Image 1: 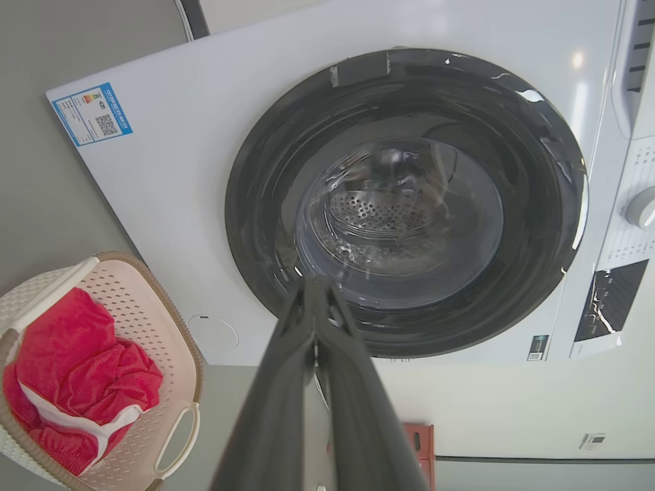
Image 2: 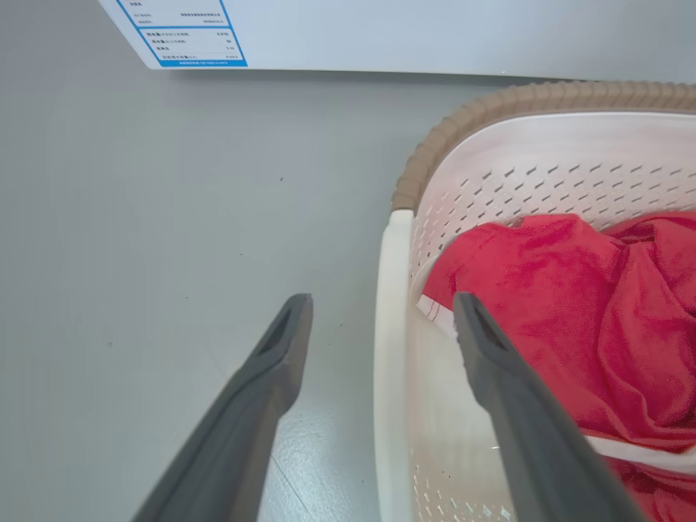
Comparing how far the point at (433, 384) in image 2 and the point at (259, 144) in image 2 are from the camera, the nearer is the point at (433, 384) in image 2.
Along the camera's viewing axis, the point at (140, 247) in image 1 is fifty-six centimetres out.
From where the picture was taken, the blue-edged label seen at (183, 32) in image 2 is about twenty-three centimetres away.
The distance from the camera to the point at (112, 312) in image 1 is forty-eight centimetres.
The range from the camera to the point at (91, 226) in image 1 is fifty-one centimetres.
